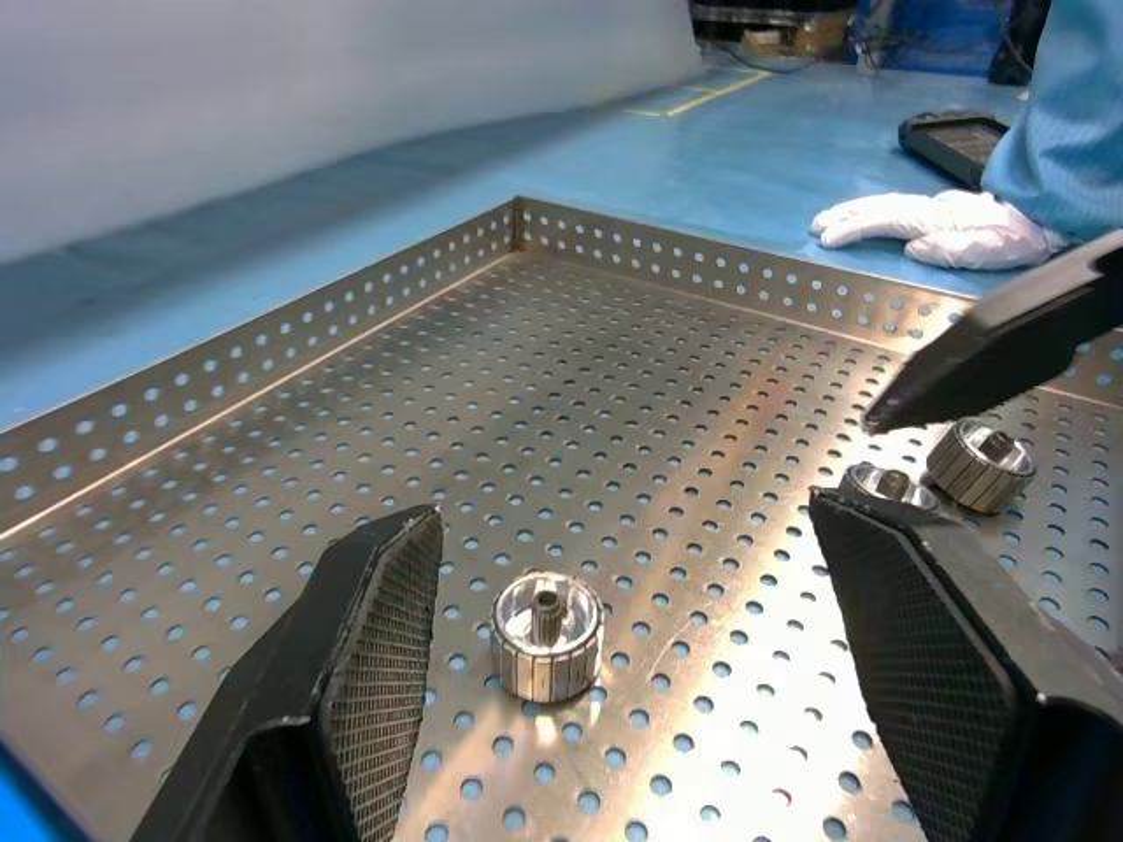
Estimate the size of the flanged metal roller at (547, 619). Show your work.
Real size ~ 4.0 cm
Opposite edges: (547, 572), (547, 702)
Size in the image = 702 - 572 = 130 px
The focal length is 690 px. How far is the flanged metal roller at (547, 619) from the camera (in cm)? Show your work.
Depth = focal length * real size / size in the image = 690 * 4.0 / 130 = 21.2 cm
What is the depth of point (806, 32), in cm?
124.2
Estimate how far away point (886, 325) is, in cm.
39.8
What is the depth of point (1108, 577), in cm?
25.7
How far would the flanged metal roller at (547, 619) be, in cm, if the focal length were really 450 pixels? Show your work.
Depth = focal length * real size / size in the image = 450 * 4.0 / 130 = 13.8 cm
